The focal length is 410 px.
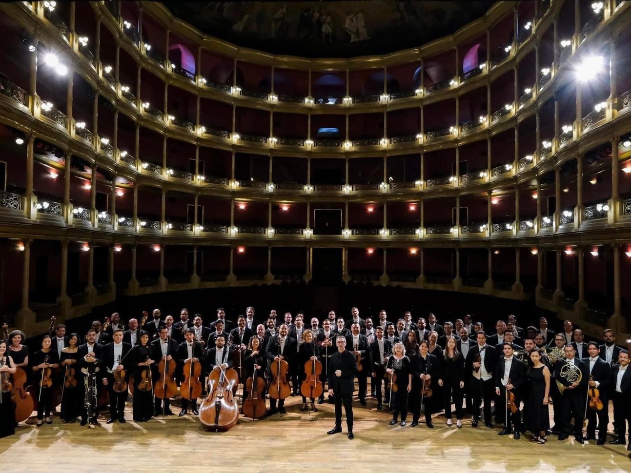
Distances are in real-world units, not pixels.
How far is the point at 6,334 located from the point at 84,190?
12.0 metres

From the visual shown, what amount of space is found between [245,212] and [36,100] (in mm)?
15531

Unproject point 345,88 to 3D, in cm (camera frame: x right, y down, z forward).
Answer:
(201, -1010, 2819)

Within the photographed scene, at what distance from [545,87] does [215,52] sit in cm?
1825

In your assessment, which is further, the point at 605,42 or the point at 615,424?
the point at 605,42

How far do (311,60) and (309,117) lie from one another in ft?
12.5

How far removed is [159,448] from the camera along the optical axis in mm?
7143

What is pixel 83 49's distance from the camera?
15556 mm

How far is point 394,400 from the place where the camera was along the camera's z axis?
8.77 meters

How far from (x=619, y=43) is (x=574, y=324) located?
9397 millimetres

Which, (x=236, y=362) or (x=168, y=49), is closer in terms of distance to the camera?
(x=236, y=362)

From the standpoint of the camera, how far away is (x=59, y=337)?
27.3ft

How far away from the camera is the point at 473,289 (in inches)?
918

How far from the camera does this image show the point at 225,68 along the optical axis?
85.3ft

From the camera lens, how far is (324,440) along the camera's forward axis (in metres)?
7.62

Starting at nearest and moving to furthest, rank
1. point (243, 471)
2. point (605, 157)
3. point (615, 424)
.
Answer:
point (243, 471) → point (615, 424) → point (605, 157)

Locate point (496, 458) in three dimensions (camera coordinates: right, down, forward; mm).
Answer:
(3037, 3747, 7019)

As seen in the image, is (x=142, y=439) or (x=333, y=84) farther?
(x=333, y=84)

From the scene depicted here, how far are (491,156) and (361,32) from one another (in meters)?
11.1

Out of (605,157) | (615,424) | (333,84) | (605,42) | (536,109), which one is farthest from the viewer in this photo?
(333,84)

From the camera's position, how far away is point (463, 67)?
2549 cm

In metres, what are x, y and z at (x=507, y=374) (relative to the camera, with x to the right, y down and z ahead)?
(3.65, 2.64, 7.94)

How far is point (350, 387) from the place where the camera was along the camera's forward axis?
25.8ft
